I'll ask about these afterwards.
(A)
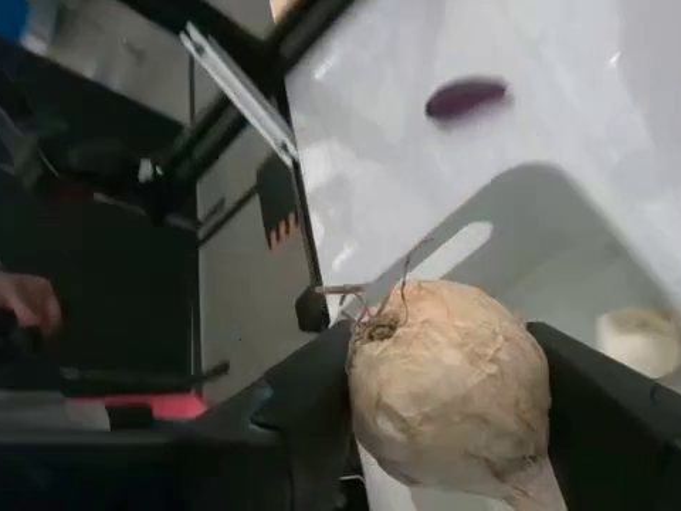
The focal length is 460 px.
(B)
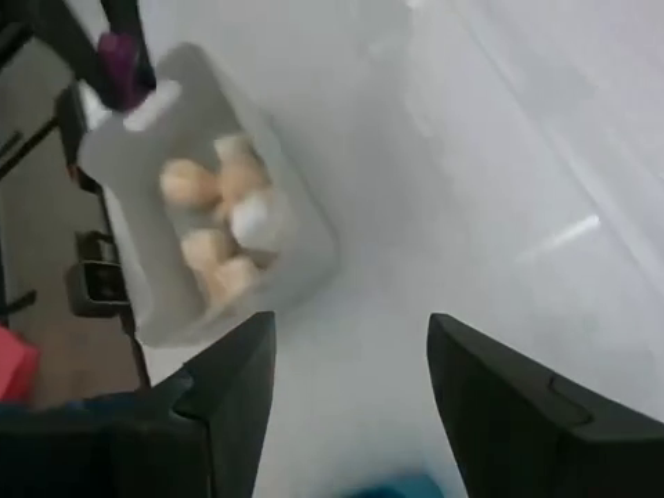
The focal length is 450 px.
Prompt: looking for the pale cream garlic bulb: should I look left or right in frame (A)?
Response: right

